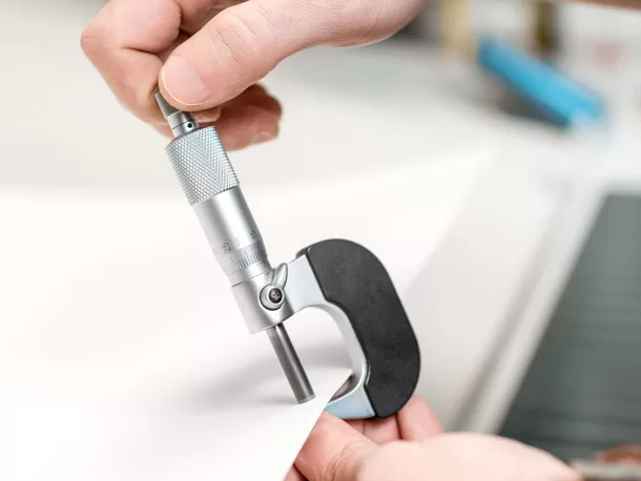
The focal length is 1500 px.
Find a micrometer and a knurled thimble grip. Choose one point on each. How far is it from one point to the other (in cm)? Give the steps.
Micrometer: pixel (298, 283), depth ≈ 51.3 cm
Knurled thimble grip: pixel (202, 165), depth ≈ 50.2 cm
Gap in the image plane ≈ 5.1 cm
Depth gap = 51.3 − 50.2 = 1.1 cm
Total distance = √(gap in the image plane² + depth gap²) = √(5.1² + 1.1²) = 5.2 cm
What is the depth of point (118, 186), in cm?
72.9
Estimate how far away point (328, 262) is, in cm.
52.4
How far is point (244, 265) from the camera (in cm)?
50.5
